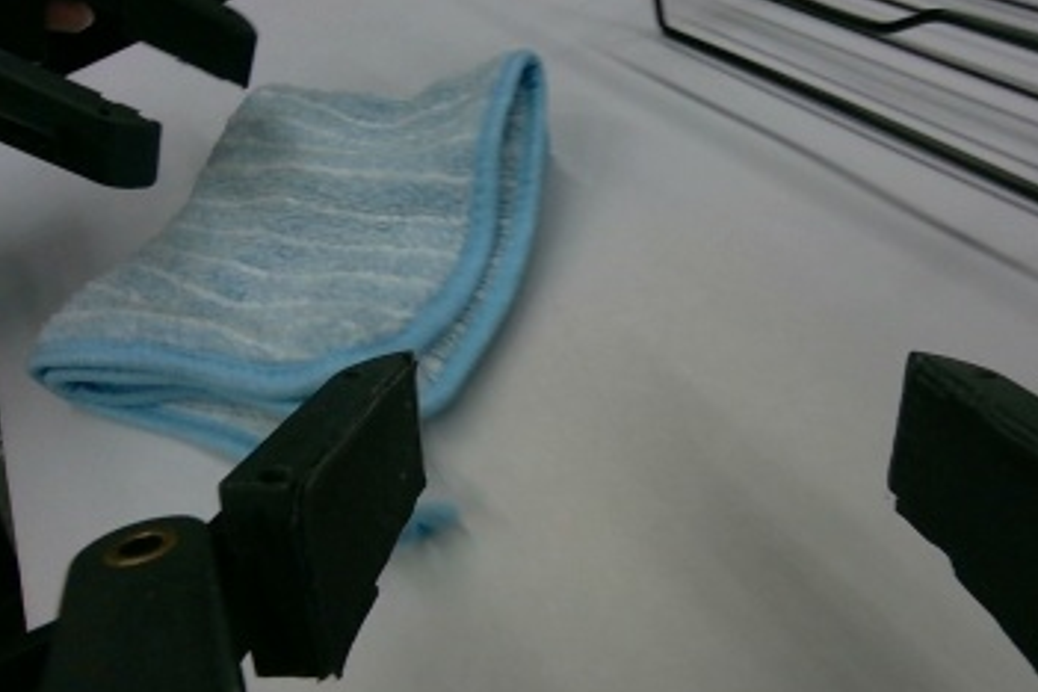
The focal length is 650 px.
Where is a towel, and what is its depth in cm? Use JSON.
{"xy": [341, 249], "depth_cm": 21.6}
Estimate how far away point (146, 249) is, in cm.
22.7
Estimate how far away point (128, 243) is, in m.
0.27
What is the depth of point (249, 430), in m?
0.19
